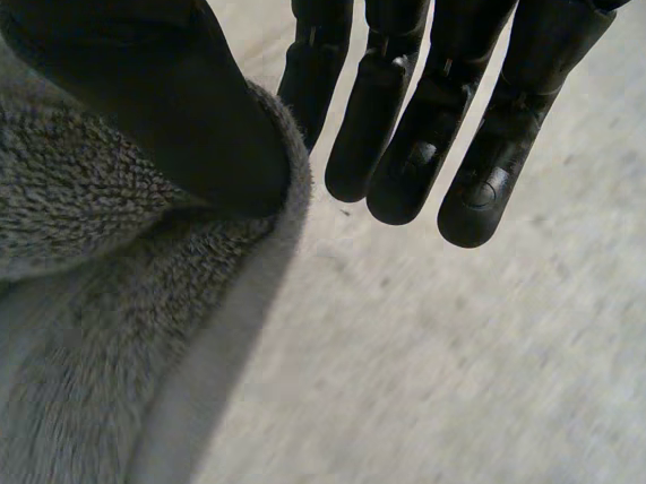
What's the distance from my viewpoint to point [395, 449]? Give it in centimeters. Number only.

54.1

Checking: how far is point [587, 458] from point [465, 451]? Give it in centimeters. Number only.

17.1

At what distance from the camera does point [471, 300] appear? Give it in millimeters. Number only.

608

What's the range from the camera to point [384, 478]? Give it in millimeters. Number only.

530

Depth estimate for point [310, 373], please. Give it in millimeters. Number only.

548

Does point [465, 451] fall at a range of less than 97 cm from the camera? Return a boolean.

True

